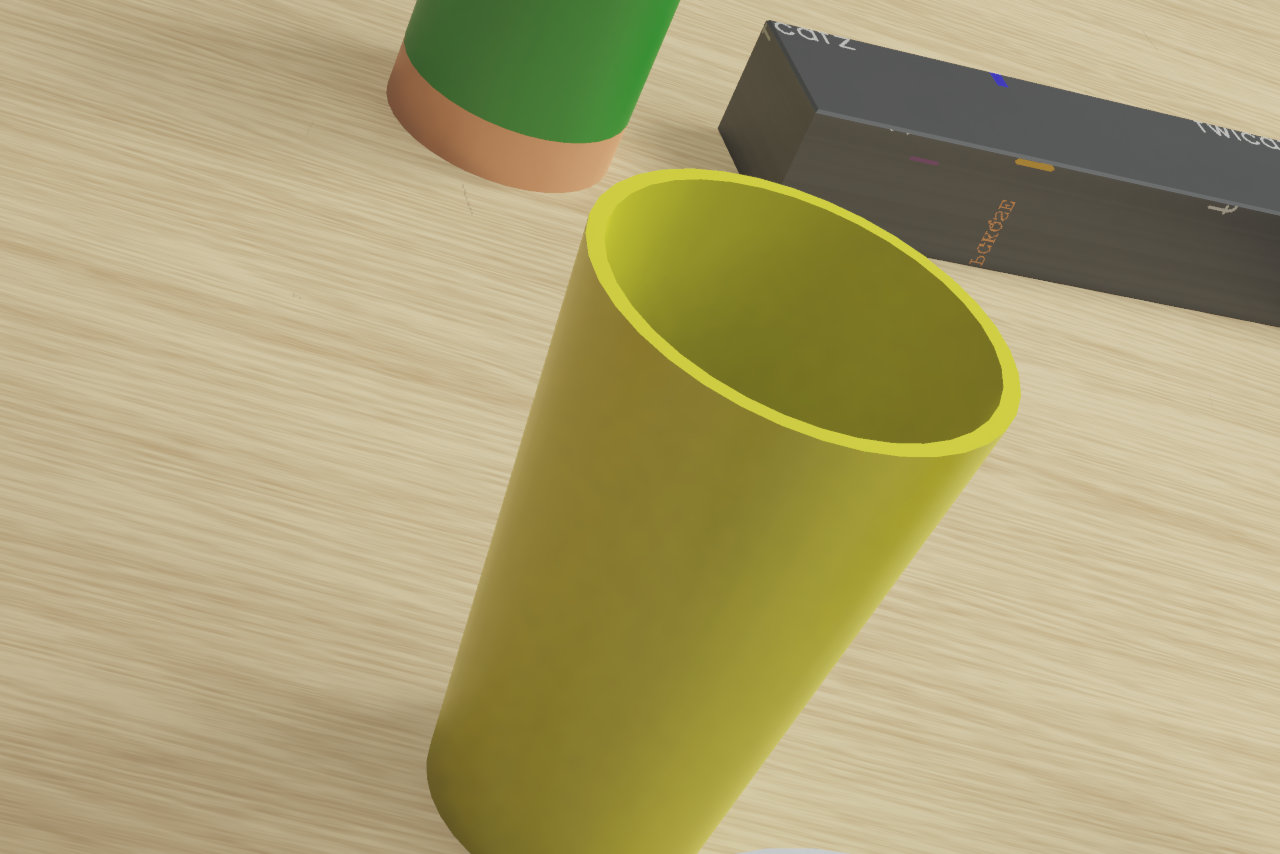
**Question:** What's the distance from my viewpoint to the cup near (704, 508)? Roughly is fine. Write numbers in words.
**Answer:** Thirty-five centimetres

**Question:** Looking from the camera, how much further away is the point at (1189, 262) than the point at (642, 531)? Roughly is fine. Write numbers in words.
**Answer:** Thirty-one centimetres

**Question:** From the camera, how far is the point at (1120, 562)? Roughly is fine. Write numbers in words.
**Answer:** Fifty-six centimetres

